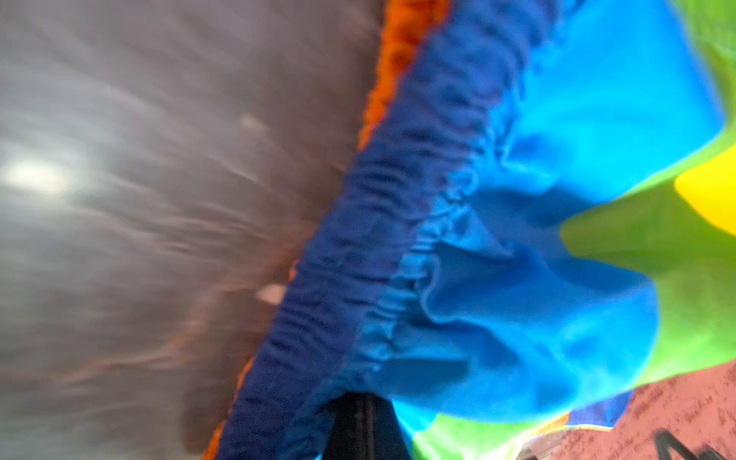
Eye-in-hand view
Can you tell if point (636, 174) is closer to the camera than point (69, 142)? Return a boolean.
False
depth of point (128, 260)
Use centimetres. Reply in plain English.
The distance from the camera to point (128, 260) is 4.8 cm.
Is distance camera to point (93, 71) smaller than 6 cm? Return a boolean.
True
